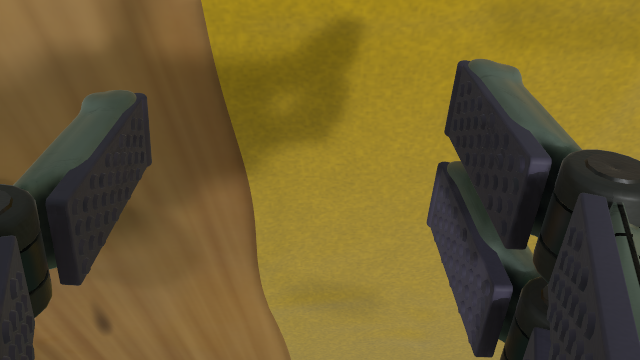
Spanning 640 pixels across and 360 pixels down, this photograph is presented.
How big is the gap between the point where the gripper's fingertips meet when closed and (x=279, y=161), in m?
0.167

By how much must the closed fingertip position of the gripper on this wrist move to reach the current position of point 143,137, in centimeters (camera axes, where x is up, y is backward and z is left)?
(0.7, -0.5, 3.5)

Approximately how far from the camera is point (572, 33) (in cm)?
24.3

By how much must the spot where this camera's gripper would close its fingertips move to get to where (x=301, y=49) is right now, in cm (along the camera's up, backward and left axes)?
(5.1, -11.6, 0.2)

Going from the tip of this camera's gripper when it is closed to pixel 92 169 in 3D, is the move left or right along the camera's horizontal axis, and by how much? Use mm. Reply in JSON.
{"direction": "left", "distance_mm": 35}

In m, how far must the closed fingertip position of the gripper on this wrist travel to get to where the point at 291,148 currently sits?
0.161

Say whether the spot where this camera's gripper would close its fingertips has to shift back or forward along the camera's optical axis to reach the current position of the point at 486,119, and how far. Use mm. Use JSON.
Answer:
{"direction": "back", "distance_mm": 18}

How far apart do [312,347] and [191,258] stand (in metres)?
0.141

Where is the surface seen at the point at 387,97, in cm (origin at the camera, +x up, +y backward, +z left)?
(3.7, -26.7, -3.0)

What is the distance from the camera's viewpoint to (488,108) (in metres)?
0.113

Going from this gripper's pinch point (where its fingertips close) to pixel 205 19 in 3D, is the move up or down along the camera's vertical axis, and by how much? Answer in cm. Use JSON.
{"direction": "up", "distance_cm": 6.0}

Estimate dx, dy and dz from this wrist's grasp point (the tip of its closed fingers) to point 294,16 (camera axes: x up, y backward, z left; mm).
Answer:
(61, -102, 5)

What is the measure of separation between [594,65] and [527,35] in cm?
3.7

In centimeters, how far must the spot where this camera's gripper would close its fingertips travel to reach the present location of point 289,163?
16.9

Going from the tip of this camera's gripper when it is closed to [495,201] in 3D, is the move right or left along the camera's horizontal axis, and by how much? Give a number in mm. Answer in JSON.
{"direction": "right", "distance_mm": 37}

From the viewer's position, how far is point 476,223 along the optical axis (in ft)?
0.404

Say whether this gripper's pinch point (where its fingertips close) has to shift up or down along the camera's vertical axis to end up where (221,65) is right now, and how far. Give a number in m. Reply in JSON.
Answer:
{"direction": "up", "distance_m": 0.045}

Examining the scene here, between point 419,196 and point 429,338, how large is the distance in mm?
170

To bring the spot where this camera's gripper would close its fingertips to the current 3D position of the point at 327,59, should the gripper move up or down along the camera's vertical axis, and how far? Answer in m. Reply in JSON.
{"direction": "up", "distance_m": 0.048}

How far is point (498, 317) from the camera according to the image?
0.359ft
